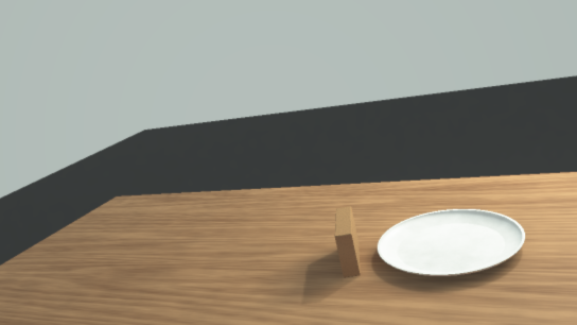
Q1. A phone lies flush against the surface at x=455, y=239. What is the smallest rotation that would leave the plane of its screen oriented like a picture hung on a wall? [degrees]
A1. 90 deg

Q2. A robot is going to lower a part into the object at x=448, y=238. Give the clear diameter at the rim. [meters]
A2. 0.188 m

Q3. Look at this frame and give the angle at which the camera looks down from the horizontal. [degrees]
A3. 16 deg

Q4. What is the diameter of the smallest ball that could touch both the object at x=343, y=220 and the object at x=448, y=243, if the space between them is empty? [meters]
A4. 0.028 m

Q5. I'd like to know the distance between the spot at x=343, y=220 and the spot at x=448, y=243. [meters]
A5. 0.148 m

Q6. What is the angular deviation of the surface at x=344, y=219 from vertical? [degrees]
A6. 90 deg

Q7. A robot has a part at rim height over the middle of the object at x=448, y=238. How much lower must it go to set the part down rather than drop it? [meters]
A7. 0.012 m

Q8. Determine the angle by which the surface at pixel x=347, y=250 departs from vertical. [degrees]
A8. 0 deg

